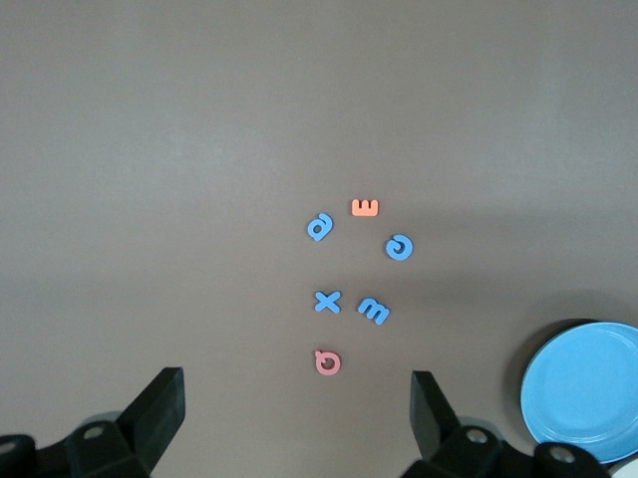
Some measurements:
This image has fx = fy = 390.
how about the spot at x=218, y=105, is it farther than 9 inches from the camera
(yes/no)
Yes.

Guess how far the spot at x=318, y=239 is from the lens. In inches, please. Just the number.
19.5

Find the depth of the spot at x=409, y=171. In inches, please. Just the number.
19.2

How far does the spot at x=380, y=15 lie from the point of view of this shot in inches? Just the number.
18.2

is the spot at x=229, y=272 further away than 40 inches from cam
(yes/no)
No.

How far off is the spot at x=83, y=127 from whoever took this picture in inches? Just the number.
19.1

